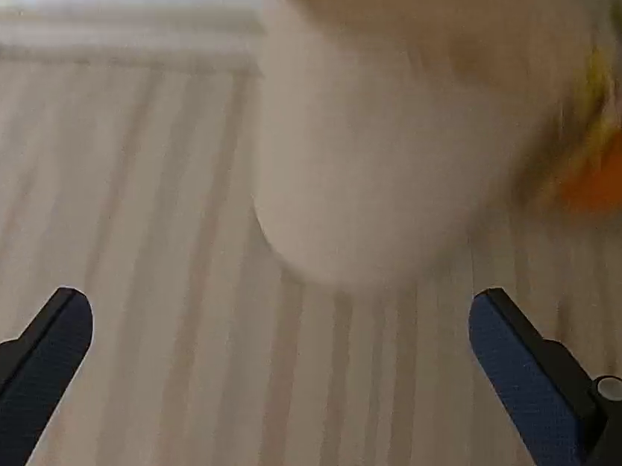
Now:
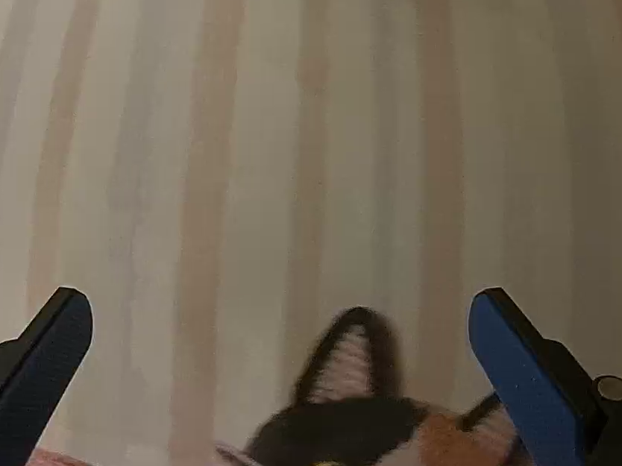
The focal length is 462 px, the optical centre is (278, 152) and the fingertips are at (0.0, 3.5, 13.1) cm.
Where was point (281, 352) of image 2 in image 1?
out of view
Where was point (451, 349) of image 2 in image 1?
out of view
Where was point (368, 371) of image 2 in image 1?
out of view
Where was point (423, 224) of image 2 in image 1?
[391, 433]
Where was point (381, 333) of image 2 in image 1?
out of view
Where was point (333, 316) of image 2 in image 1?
out of view
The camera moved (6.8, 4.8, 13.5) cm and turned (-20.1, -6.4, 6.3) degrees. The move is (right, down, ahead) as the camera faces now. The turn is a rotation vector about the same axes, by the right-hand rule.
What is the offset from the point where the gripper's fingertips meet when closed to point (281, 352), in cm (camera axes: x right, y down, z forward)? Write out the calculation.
Same point in image 1: out of view, so can't triangulate
Depth ≈ 14.2 cm
Right of the camera ≈ 0.1 cm
Down from the camera ≈ 6.6 cm
Offset = (right, down, depth) - fingertips = (0.1, 6.6, 14.2) - (0.0, 3.5, 13.1) = (0.1, 3.1, 1.1) cm
If I closed now, would that point be between the fingertips? no
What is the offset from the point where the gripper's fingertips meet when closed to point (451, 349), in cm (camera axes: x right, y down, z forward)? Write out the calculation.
Same point in image 1: out of view, so can't triangulate
Depth ≈ 13.5 cm
Right of the camera ≈ 5.7 cm
Down from the camera ≈ 6.5 cm
Offset = (right, down, depth) - fingertips = (5.7, 6.5, 13.5) - (0.0, 3.5, 13.1) = (5.7, 3.0, 0.4) cm
If I closed now, would that point be between the fingertips? no
